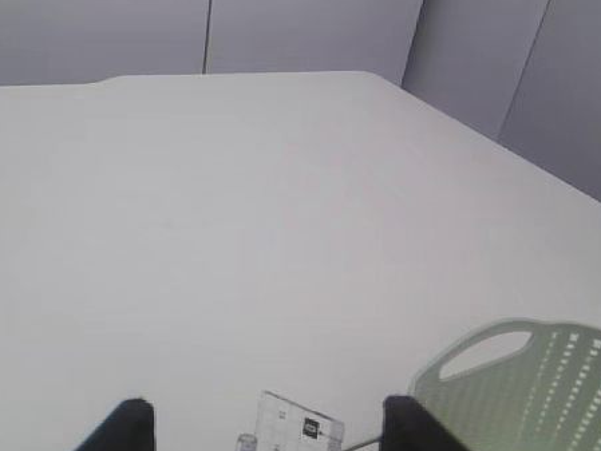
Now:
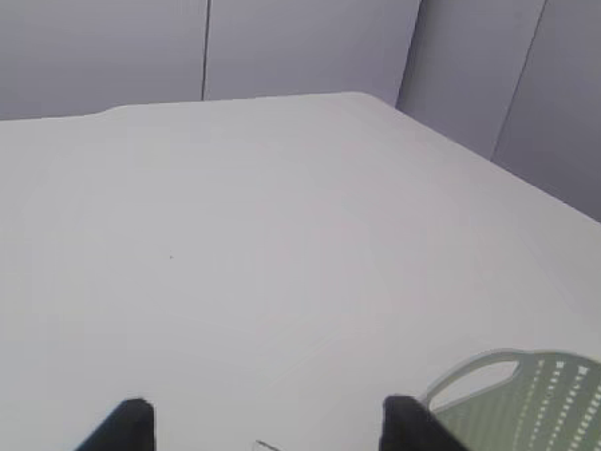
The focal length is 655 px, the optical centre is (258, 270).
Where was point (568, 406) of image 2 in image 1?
[581, 381]
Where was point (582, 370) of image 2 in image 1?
[597, 343]
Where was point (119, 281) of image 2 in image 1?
[116, 248]
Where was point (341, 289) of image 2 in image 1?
[345, 263]
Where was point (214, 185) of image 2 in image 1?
[216, 157]
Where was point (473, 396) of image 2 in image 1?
[483, 367]
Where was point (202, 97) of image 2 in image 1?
[204, 70]
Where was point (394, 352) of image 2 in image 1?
[398, 327]
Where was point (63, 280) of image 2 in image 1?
[58, 245]
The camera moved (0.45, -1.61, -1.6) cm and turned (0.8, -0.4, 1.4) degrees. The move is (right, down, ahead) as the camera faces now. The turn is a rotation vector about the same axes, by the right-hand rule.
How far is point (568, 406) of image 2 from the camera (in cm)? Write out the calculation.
Match in image 1: (581, 381)
Lens distortion: small
With the camera's turn undone = (581, 381) rotated by (-0.8, 0.4, -1.4) degrees = (590, 383)
Shift in y = 383 - 406 = -23 px
Pixels from centre = 383 - 270 = 113 px
Depth = (focal length · move down - pixels from centre · move ahead) / shift = (655 · (-1.61) - 113 · (-1.6)) / (-23) = (-1054.55 - (-180.8)) / (-23) = -873.75 / (-23) = 38.0 cm
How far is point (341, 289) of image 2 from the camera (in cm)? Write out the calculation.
Match in image 1: (345, 263)
Lens distortion: small
With the camera's turn undone = (345, 263) rotated by (-0.8, 0.4, -1.4) degrees = (350, 270)
Shift in y = 270 - 289 = -19 px
Pixels from centre = 270 - 270 = 0 px
Depth = (focal length · move down - pixels from centre · move ahead) / shift = (655 · (-1.61) - 0 · (-1.6)) / (-19) = (-1054.55 - 0) / (-19) = -1054.55 / (-19) = 55.5 cm
